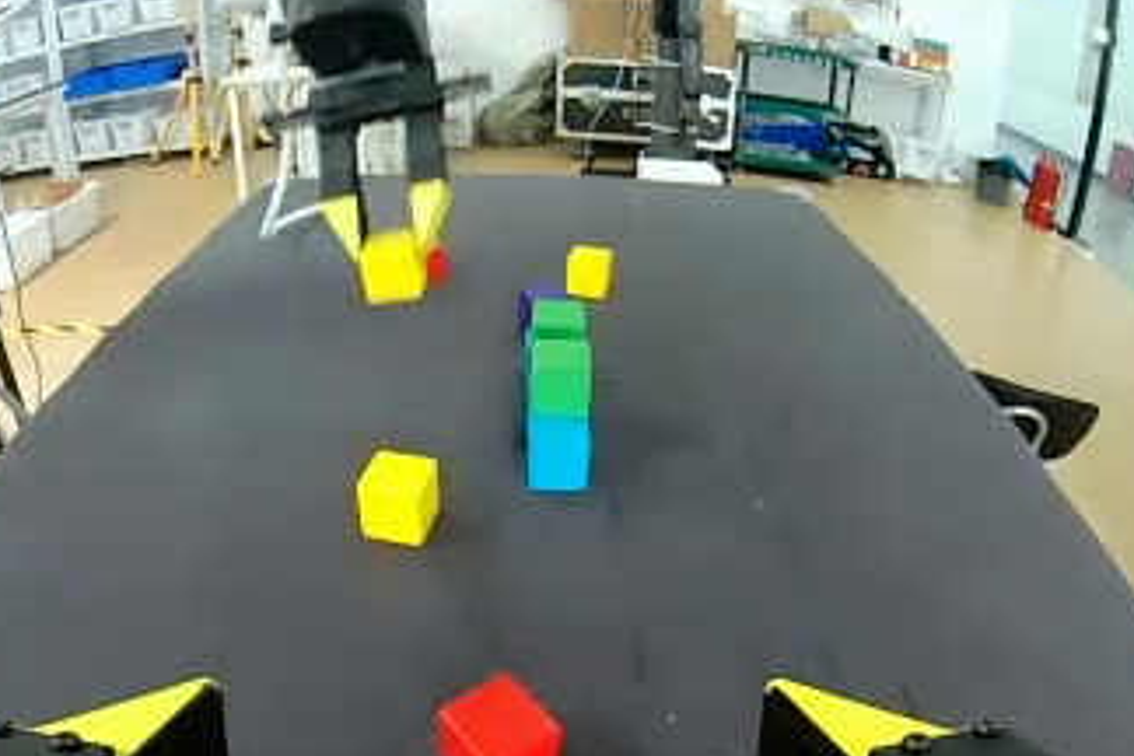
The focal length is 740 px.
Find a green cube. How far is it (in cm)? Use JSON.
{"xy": [554, 355], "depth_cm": 37.8}
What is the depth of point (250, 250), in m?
0.668
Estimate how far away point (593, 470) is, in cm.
39.5
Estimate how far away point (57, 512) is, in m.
0.352
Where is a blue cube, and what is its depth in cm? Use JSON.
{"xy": [554, 439], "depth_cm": 37.1}
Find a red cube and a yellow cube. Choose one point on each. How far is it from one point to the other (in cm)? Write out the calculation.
Red cube: pixel (502, 736), depth ≈ 22.7 cm
Yellow cube: pixel (400, 491), depth ≈ 33.2 cm
Difference across the image ≈ 8.7 cm
Depth difference = 33.2 - 22.7 = 10.5 cm
Distance = √(difference across the image² + depth difference²) = √(8.7² + 10.5²) = 13.6 cm
